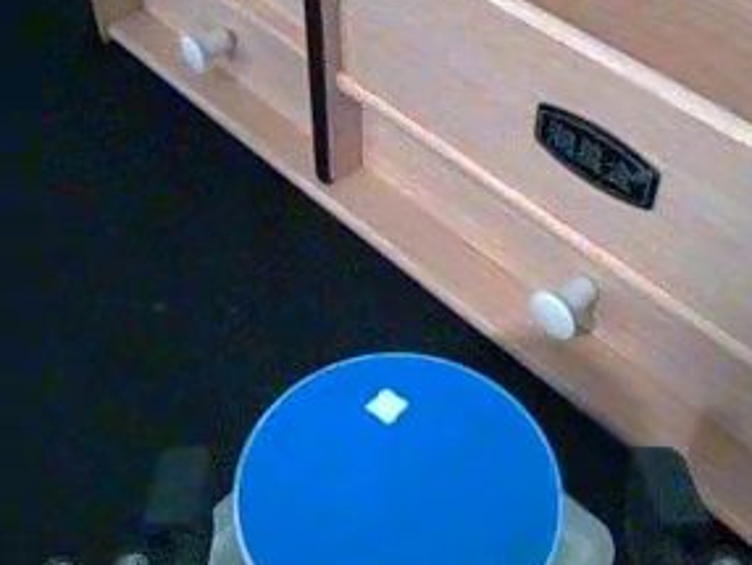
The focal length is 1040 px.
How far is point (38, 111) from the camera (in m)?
0.325
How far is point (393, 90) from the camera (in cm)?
25.1
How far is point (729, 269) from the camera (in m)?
0.195
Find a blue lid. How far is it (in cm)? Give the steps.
Position in the image: (398, 500)
Opposite edges: (235, 504), (561, 504)
Apparent size = 561 - 235 = 326 px
Actual size ~ 5.2 cm
Depth = focal length * actual size / apparent size = 1040 * 5.2 / 326 = 16.6 cm
